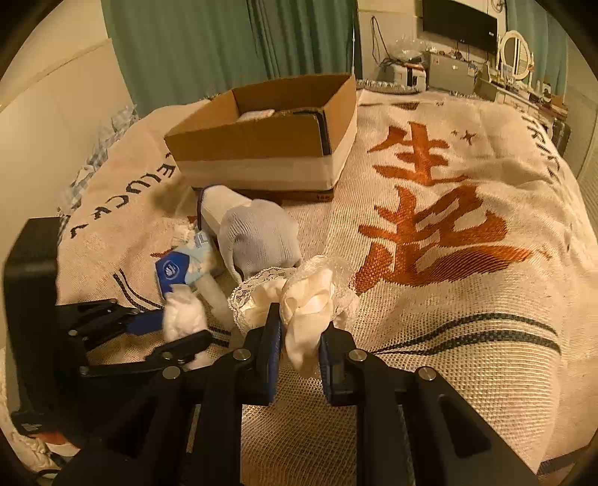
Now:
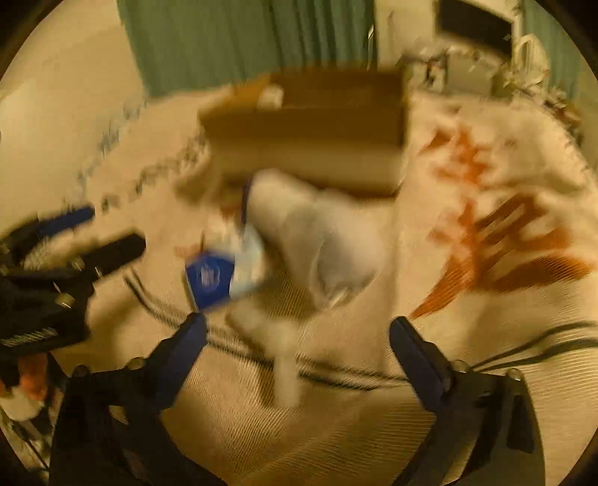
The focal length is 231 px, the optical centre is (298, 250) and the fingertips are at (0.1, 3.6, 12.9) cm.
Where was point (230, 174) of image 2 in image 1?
[196, 185]
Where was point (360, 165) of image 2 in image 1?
[294, 170]
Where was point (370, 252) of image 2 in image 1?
[283, 246]
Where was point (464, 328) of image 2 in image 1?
[372, 317]
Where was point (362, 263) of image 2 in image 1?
[272, 255]
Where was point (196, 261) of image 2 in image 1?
[162, 258]
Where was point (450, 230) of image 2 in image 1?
[382, 224]
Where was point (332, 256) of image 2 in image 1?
[244, 250]
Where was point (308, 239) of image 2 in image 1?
[228, 236]
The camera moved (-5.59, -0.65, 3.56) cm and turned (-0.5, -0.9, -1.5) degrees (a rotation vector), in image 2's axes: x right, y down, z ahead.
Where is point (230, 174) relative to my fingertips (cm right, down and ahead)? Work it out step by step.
In image 1: (196, 185)
Lens distortion: too large to triangulate
Depth by eye ~ 25.8 cm
Right of the camera ~ -8.2 cm
Down from the camera ~ -9.2 cm
Offset = (right, down, depth) - fingertips = (-8.2, -9.2, 25.8) - (0.1, 3.6, 12.9) = (-8.3, -12.8, 12.9) cm
Between the fingers? no
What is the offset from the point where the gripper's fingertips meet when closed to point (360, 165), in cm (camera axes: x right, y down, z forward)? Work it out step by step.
In image 1: (294, 170)
Lens distortion: too large to triangulate
Depth by eye ~ 19.1 cm
Right of the camera ~ 5.5 cm
Down from the camera ~ -7.6 cm
Offset = (right, down, depth) - fingertips = (5.5, -7.6, 19.1) - (0.1, 3.6, 12.9) = (5.4, -11.2, 6.2) cm
Between the fingers? no
